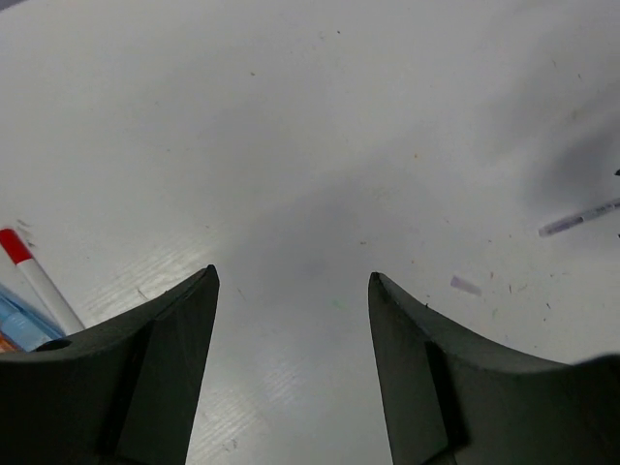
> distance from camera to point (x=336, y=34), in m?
~0.380 m
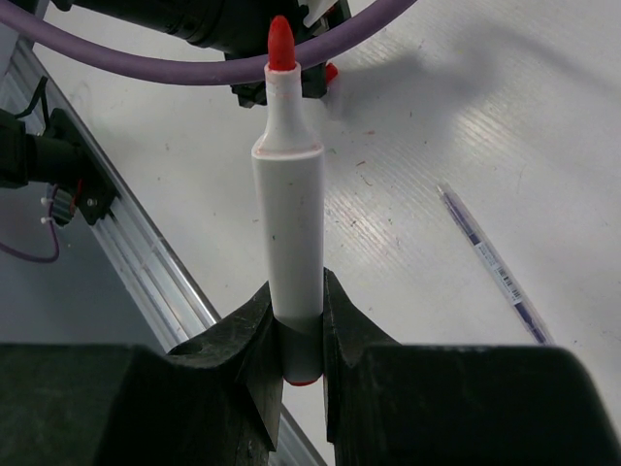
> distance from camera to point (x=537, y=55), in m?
~0.263 m
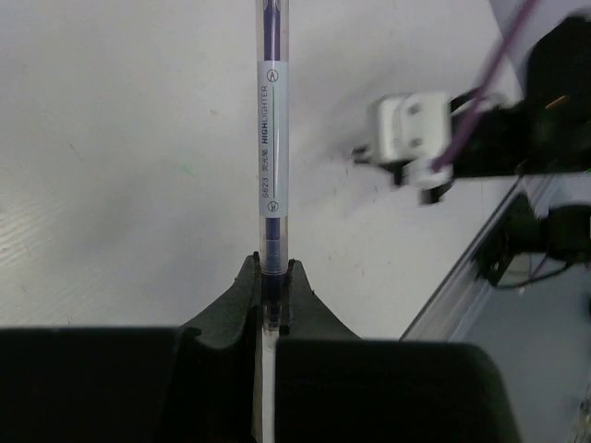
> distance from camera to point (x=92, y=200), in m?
~0.289 m
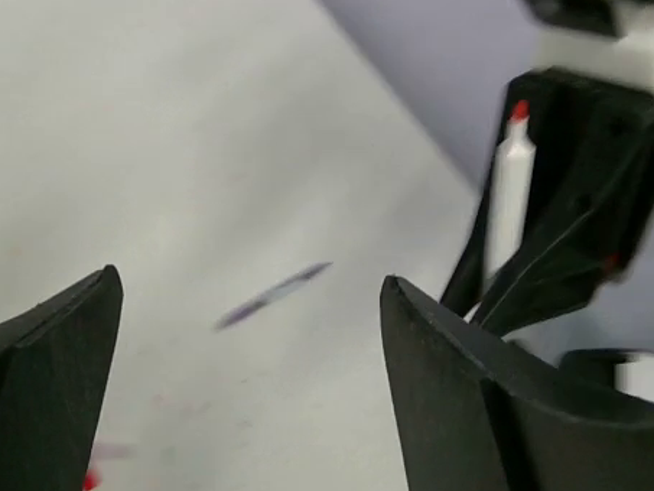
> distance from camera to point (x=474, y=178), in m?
~0.827 m
